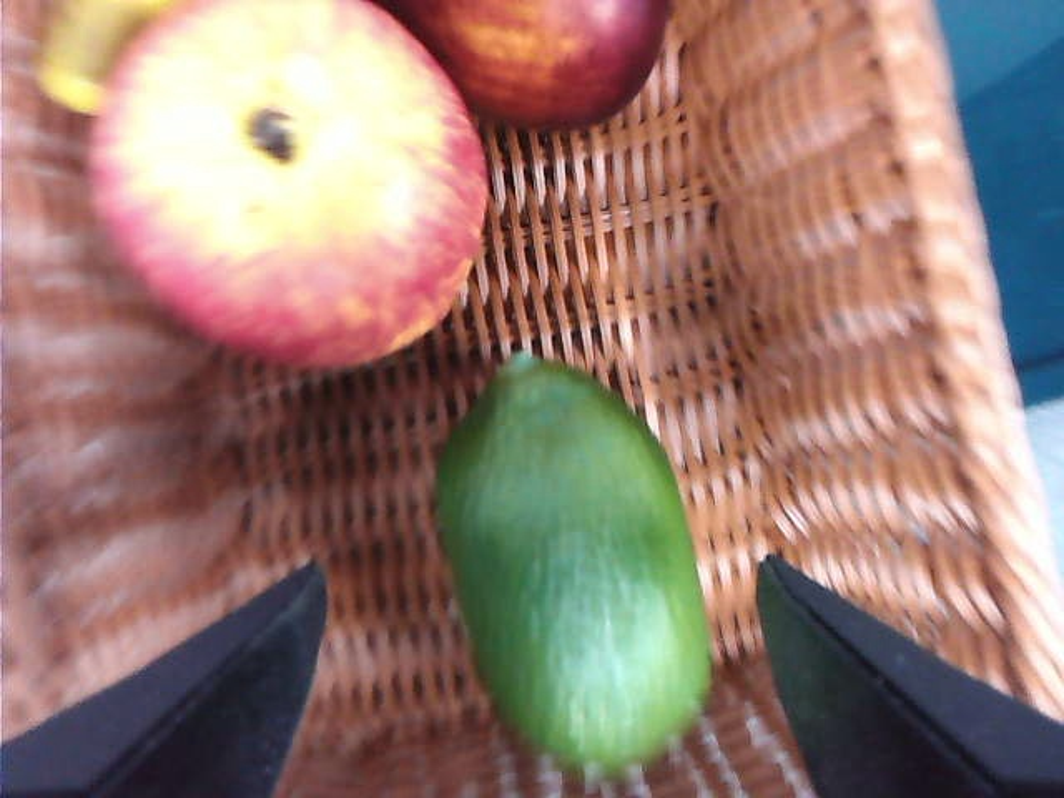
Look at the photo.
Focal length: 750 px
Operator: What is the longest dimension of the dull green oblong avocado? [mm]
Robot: 82
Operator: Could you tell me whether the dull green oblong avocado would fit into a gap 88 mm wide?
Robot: yes
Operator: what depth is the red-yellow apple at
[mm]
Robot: 124
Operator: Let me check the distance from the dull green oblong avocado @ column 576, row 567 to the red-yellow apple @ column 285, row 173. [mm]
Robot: 84
